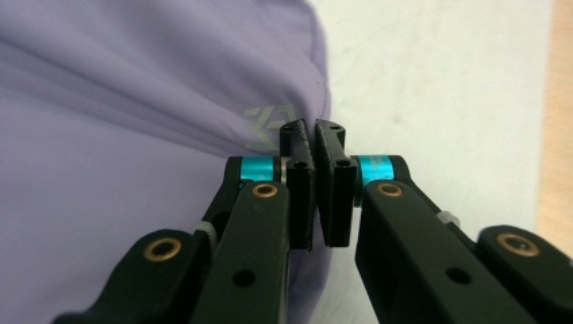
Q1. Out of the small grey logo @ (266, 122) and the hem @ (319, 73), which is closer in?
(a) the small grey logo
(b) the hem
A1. (a)

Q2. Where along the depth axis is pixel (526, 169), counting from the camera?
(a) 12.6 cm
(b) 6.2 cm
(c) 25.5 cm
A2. (a)

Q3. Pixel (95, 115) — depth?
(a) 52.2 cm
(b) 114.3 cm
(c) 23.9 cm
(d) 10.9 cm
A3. (d)

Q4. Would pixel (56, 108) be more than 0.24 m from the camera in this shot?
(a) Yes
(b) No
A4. (b)

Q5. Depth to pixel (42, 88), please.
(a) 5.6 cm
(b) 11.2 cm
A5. (b)

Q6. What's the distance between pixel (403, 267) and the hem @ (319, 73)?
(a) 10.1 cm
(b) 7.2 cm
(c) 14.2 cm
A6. (a)

